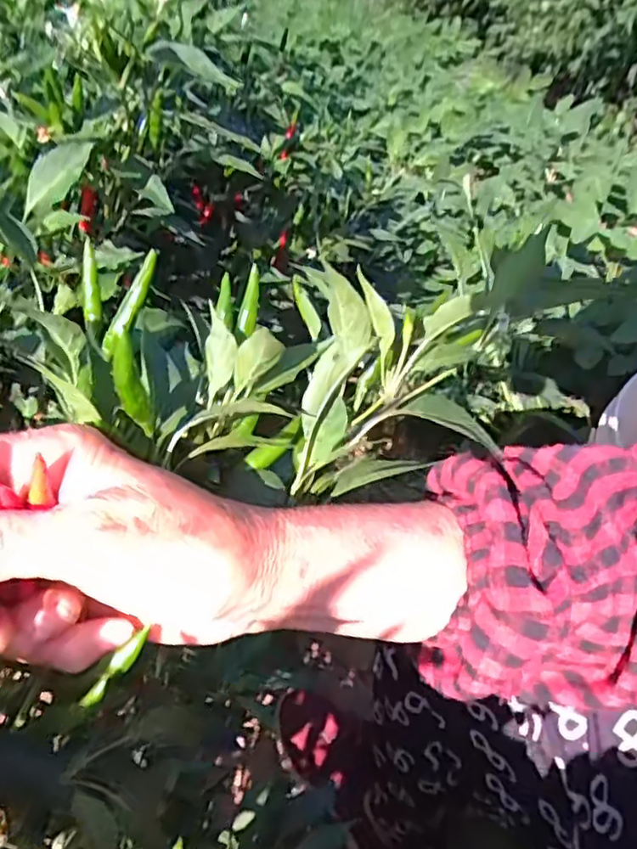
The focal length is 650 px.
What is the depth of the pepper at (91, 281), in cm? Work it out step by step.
Opposite edges: (89, 239), (91, 325)
True size ≈ 3.9 cm
Size in pixels = √((91 − 89)² + (325 − 239)²) = 86 px
Distance = focal length × true size ÷ size in pixels = 650 × 3.9 ÷ 86 = 29.5 cm
